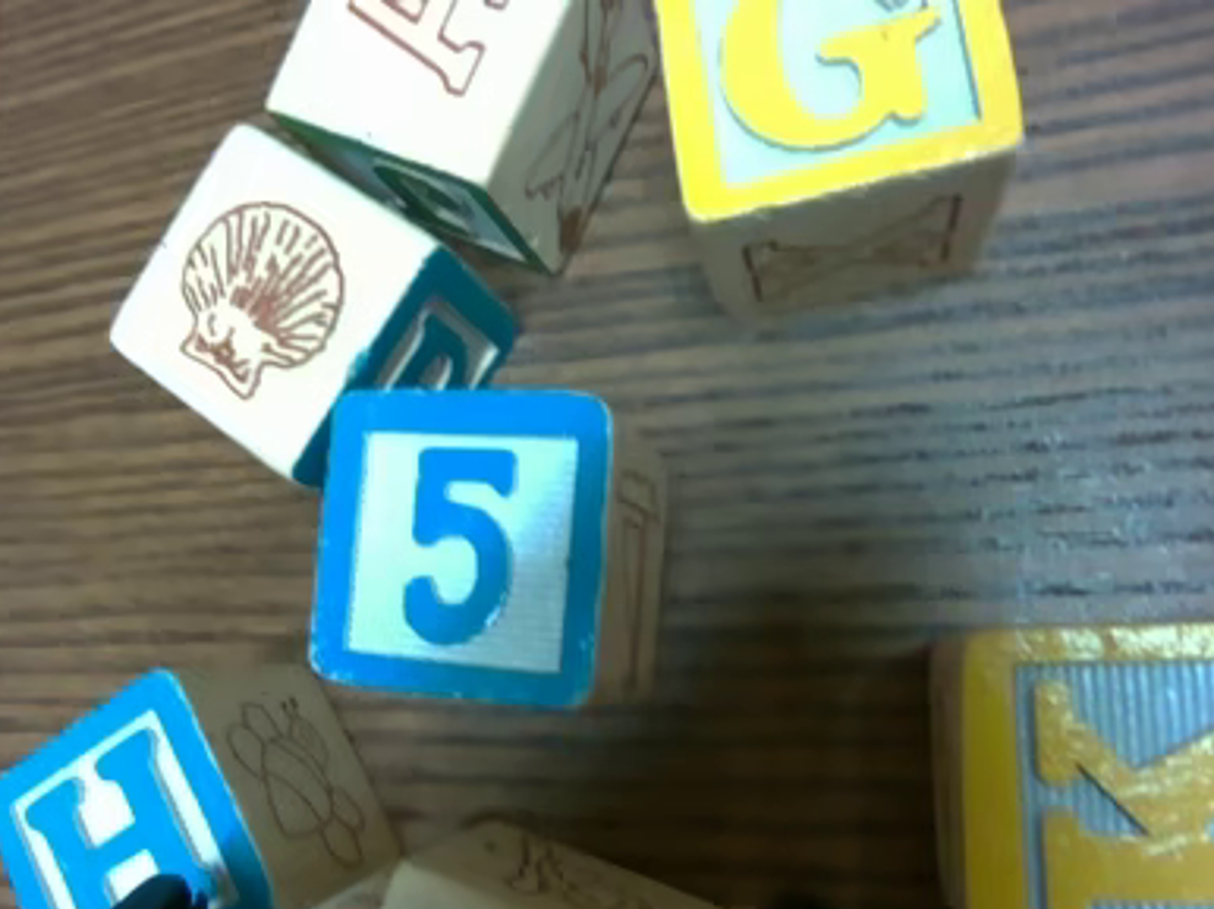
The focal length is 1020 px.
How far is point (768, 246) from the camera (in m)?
0.10
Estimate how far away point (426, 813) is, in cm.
13.1
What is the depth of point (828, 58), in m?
0.09
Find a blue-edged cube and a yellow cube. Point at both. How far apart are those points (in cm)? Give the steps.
Blue-edged cube: pixel (495, 501), depth: about 9.8 cm
Yellow cube: pixel (1180, 863), depth: about 7.8 cm
Offset in the image plane: about 6.1 cm
Depth offset = 9.8 - 7.8 = 2.0 cm
Straight-line distance = sqrt(offset in the image plane^2 + depth offset^2) = sqrt(6.1^2 + 2.0^2) = 6.4 cm
